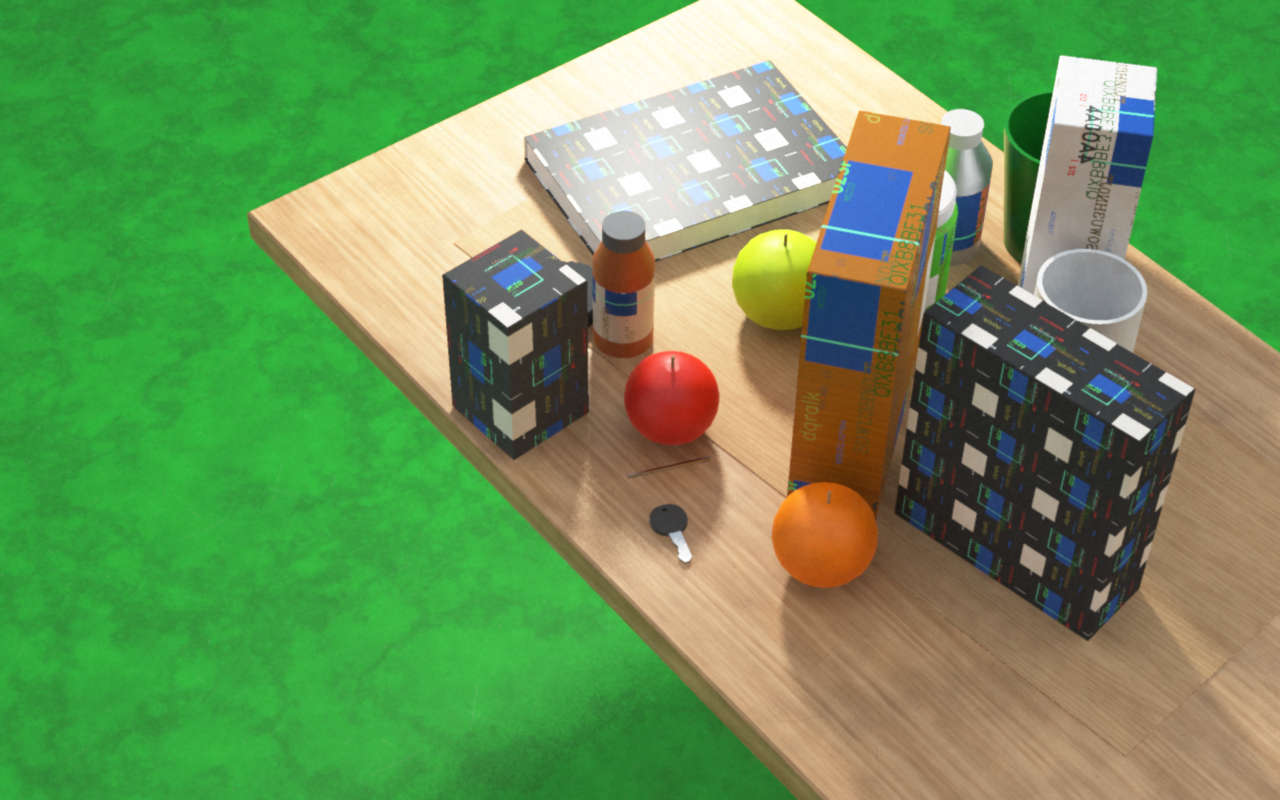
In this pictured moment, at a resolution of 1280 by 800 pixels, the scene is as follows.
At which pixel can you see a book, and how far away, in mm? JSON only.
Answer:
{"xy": [692, 161], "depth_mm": 1659}

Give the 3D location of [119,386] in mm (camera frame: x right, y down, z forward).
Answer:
(-579, -15, 2407)

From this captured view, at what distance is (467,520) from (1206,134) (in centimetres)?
110.3

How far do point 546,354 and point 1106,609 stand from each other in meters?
0.398

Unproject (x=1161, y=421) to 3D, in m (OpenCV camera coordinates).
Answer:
(0.302, 0.012, 1.251)

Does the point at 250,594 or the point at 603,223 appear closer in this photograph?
the point at 603,223

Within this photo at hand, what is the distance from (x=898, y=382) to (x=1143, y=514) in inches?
6.90

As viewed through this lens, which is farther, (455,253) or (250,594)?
(250,594)

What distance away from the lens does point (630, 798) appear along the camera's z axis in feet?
6.701

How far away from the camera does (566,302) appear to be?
55.75 inches

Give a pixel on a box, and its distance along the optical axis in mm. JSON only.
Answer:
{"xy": [1038, 449], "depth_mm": 1306}

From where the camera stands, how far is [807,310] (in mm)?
1319

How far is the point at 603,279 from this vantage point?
149.8 cm

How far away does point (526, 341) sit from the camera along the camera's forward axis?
141.0 cm

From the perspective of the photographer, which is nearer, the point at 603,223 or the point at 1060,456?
the point at 1060,456

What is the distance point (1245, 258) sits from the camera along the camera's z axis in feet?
8.425

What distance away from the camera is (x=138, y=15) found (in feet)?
9.438

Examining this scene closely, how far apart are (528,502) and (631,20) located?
5.027ft

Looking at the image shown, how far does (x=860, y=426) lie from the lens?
137.9cm
